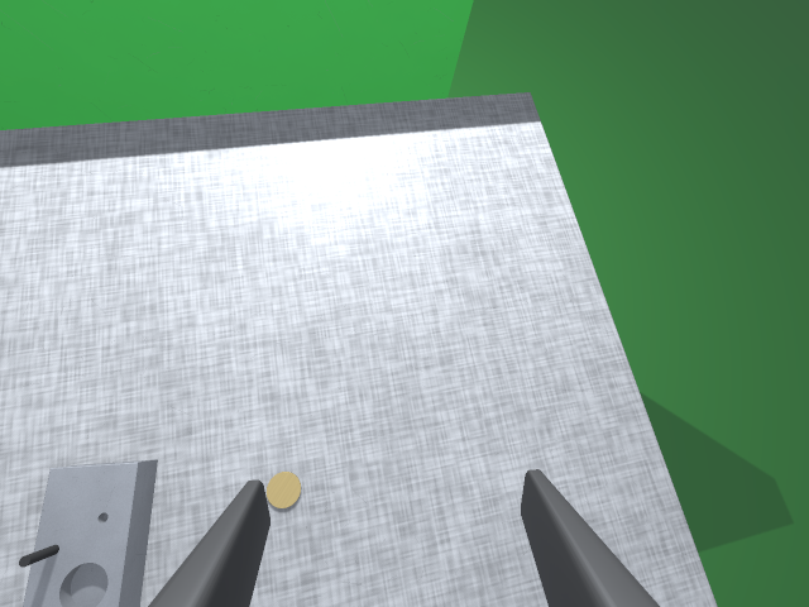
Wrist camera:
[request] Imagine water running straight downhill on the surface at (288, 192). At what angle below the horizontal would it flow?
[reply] 0 degrees
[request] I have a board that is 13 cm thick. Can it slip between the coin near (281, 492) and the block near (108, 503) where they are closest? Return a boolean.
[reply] false
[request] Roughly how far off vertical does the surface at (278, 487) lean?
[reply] 90 degrees
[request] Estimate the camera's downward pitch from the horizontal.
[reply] 71 degrees
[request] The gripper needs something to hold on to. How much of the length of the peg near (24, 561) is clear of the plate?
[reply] 2 cm
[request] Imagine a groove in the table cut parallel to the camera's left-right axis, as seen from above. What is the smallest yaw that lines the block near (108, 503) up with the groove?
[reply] 87 degrees
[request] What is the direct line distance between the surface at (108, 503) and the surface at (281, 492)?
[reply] 9 cm
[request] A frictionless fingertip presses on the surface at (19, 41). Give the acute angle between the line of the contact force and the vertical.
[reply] 90 degrees
